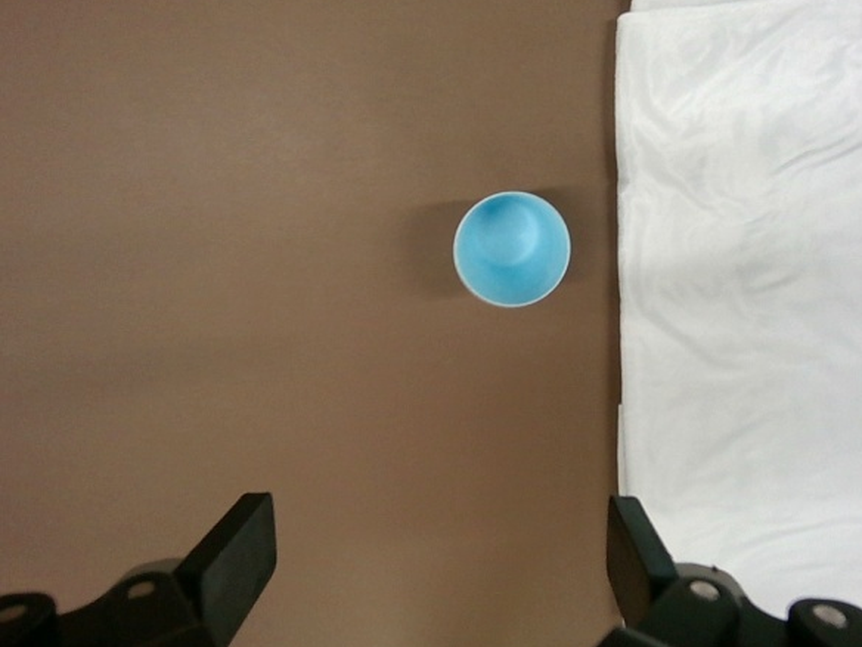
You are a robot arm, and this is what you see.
In the picture from the camera on the wrist, what's the up/down difference between the cup at x=509, y=250 and the gripper's direction line? up by 3.5 inches
is the cup at x=509, y=250 on the gripper's right side
(Y/N) Y
How far forward is the cup at x=509, y=250, measured from the fingertips along where the gripper points? about 11.8 inches
